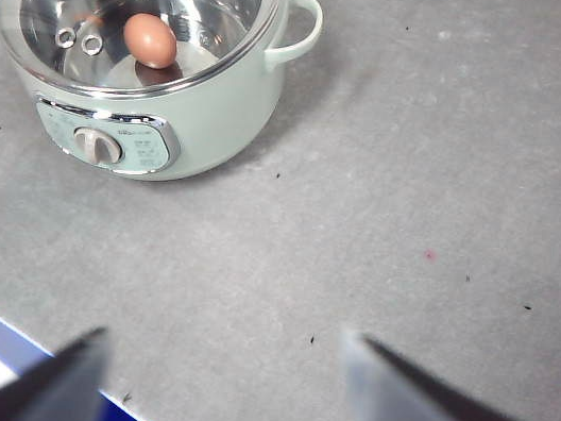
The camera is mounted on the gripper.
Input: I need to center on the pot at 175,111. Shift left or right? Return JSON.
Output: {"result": "left"}
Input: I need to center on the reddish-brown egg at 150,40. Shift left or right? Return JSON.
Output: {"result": "left"}
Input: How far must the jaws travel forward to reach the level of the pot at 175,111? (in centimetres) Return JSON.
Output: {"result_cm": 27}
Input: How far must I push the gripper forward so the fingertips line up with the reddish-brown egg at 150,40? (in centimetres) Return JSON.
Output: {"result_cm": 35}
